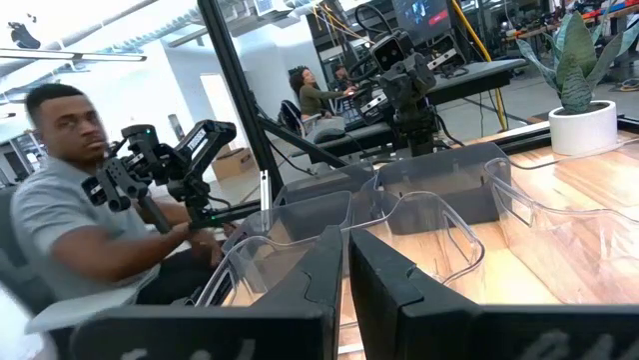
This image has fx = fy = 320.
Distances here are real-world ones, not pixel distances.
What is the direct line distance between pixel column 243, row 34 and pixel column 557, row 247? 4.66 m
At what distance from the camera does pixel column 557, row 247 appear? 0.38 m
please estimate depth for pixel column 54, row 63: 3.80 m
